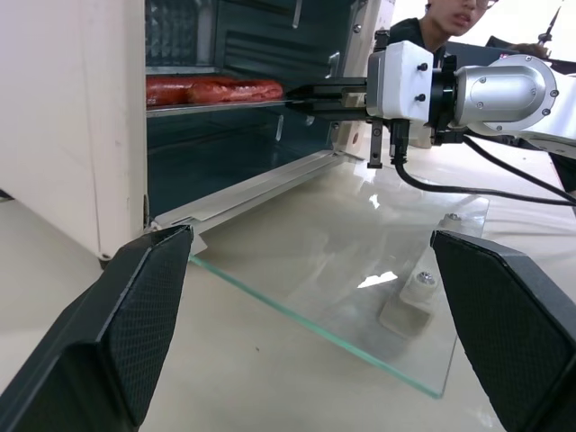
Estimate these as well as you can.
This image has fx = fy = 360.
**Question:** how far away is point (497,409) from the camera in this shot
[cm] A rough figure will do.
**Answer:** Looks like 7cm.

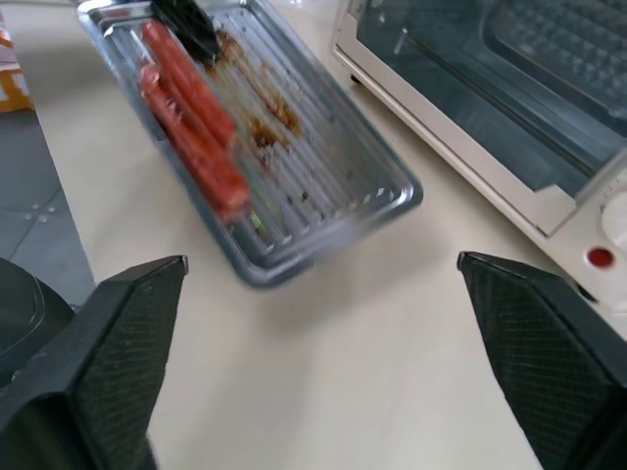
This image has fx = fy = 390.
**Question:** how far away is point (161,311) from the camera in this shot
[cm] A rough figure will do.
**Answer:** Looks like 8cm.

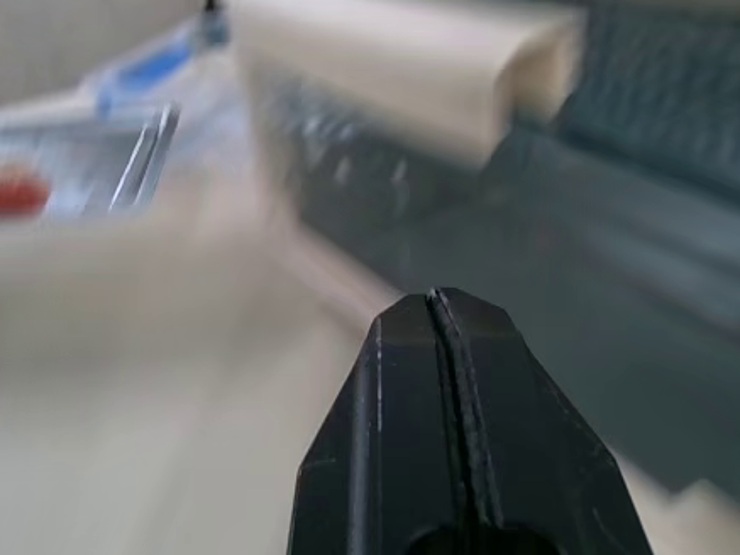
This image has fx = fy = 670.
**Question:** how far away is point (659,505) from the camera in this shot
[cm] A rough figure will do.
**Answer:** Looks like 20cm.

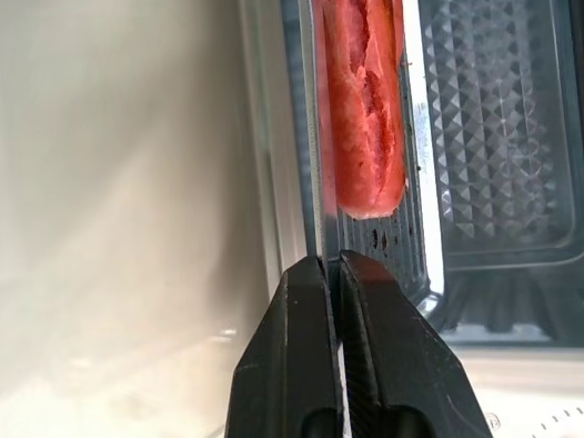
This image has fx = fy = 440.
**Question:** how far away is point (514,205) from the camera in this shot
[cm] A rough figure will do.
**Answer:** Looks like 33cm.

